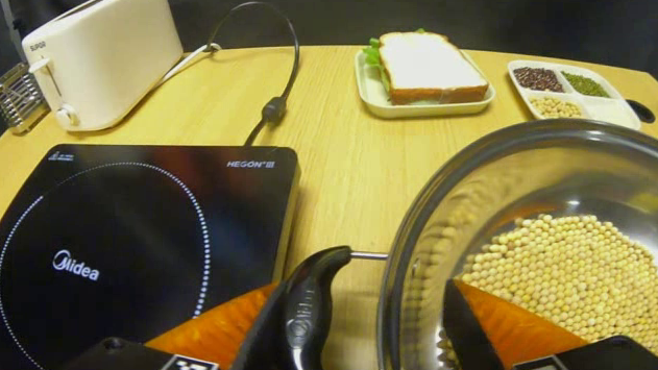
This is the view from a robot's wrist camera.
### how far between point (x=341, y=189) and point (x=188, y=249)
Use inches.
5.1 in.

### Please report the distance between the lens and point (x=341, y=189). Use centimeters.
25.8 cm.

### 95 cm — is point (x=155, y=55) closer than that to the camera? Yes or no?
Yes.

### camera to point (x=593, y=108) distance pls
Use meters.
0.265 m.

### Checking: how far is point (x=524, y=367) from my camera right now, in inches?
2.6 in.

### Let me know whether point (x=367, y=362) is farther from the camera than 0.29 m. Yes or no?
No.

